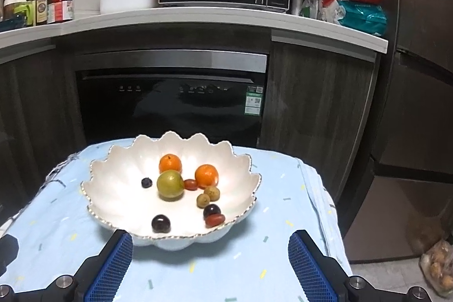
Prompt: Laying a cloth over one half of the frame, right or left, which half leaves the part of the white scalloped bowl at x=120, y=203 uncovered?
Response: right

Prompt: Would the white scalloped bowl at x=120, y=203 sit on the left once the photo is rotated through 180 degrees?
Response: no

